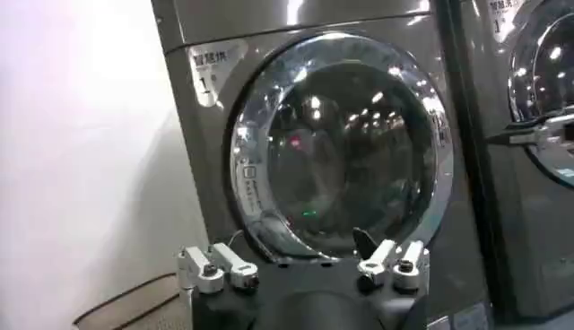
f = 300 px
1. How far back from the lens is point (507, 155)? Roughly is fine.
0.81 meters.
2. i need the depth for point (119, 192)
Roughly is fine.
1.38 meters.
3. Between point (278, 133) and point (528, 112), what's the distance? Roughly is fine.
0.73 meters.
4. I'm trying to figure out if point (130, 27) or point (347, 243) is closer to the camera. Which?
Point (347, 243).
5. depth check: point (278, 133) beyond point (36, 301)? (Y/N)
N.
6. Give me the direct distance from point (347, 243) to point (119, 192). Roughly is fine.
1.16 meters.
